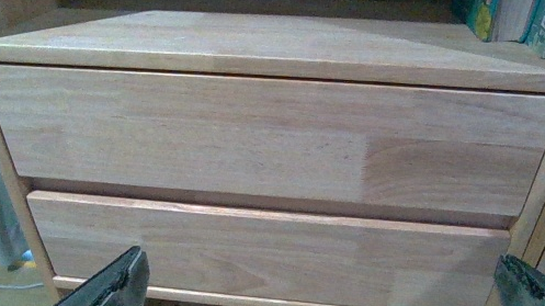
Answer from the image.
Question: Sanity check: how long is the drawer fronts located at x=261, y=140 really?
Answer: 0.534m

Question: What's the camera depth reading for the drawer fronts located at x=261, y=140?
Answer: 0.422m

